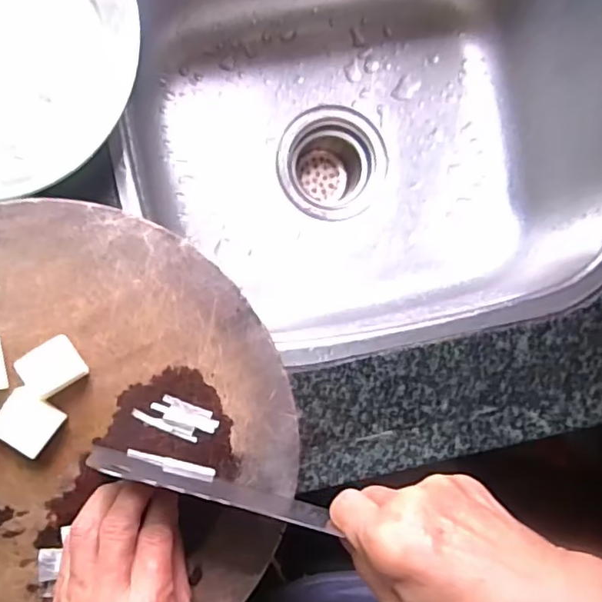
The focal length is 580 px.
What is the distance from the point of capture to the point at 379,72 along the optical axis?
61.0cm

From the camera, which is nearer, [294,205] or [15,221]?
[15,221]

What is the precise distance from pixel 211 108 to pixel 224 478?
1.220ft

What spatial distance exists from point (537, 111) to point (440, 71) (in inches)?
4.04

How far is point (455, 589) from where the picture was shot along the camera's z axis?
0.817ft

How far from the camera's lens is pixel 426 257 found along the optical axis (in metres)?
0.616

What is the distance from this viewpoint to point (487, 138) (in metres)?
0.622

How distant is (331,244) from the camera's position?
59.9cm

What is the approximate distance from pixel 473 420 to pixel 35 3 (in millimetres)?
424

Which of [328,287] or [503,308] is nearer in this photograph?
[503,308]

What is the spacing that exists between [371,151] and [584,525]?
0.756 m

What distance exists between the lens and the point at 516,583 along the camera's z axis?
0.250 metres

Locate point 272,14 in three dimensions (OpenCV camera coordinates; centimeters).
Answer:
(-3.1, -26.7, 58.1)

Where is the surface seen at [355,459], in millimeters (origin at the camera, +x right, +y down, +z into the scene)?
(38, 118, 419)

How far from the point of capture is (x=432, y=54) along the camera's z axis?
0.617 meters

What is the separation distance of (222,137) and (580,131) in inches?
12.38

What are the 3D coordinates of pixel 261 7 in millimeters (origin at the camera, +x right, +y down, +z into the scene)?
(-42, -271, 576)

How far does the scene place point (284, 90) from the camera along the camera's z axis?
0.599m

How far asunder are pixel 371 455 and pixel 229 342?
143 mm

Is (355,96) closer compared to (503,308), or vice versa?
(503,308)

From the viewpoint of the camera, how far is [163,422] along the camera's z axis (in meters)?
0.353

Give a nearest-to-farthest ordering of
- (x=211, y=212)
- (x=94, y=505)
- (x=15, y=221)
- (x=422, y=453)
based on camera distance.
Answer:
(x=94, y=505) < (x=15, y=221) < (x=422, y=453) < (x=211, y=212)

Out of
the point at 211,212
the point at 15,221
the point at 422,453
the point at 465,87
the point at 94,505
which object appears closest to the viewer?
the point at 94,505
